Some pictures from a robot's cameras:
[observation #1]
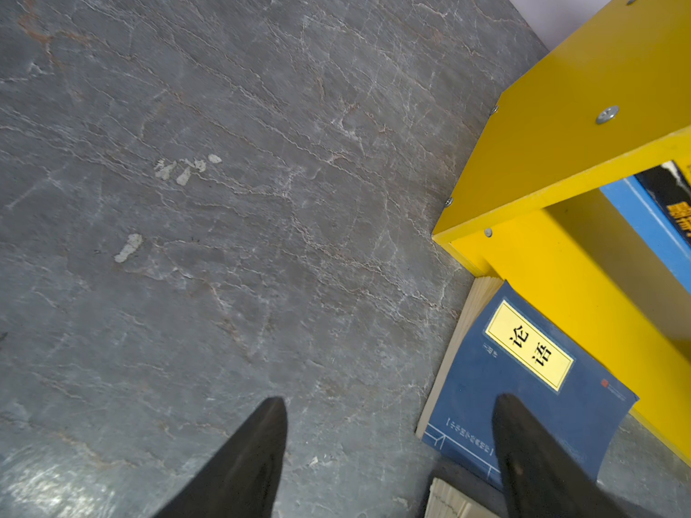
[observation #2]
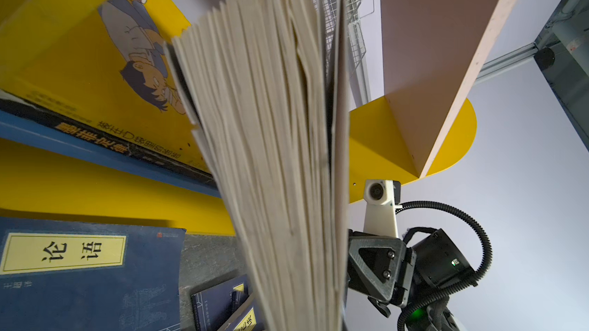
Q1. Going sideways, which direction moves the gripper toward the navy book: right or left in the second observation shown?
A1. left

